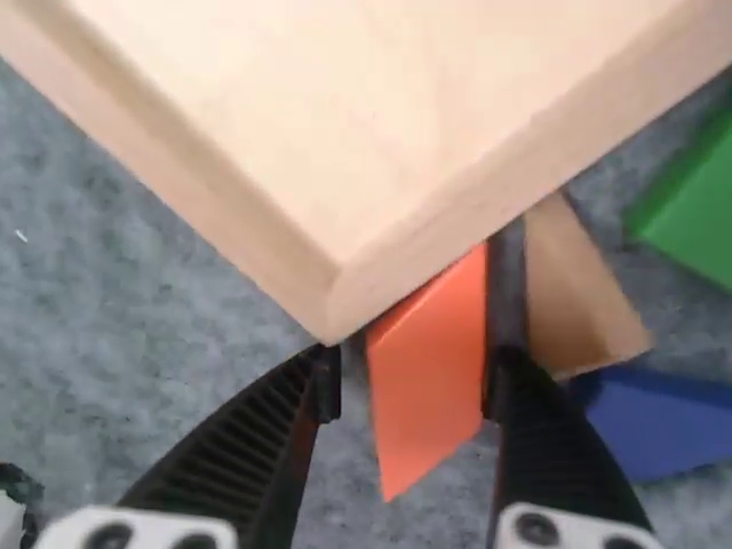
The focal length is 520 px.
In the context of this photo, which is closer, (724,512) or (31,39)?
(31,39)

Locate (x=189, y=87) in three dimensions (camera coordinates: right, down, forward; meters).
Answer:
(-0.031, -0.033, 0.095)

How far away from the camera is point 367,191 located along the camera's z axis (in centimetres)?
10.2

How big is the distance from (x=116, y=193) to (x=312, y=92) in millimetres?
47

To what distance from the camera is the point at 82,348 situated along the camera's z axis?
12.9cm

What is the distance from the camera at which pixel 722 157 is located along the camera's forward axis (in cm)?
8.7

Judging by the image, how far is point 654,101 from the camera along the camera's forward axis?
82 millimetres

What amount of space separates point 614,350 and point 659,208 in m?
0.04

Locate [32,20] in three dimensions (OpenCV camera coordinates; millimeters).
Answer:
(-53, -40, 83)

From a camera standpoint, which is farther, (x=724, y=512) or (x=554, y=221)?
(x=724, y=512)

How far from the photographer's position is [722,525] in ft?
0.47

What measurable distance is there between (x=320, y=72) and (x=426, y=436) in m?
0.09

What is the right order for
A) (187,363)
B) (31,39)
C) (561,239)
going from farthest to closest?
1. (187,363)
2. (561,239)
3. (31,39)

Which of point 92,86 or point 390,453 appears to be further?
point 390,453

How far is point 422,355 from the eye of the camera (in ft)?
0.38

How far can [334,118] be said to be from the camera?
0.313 ft

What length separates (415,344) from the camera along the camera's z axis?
0.11 metres

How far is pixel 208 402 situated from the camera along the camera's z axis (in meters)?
0.14

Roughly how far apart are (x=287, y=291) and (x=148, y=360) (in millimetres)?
50

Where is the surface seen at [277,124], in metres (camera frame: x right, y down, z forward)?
(-0.015, -0.027, 0.097)

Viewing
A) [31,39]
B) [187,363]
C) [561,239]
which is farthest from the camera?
[187,363]

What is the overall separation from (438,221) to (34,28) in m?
0.07

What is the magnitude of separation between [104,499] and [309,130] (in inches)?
5.30
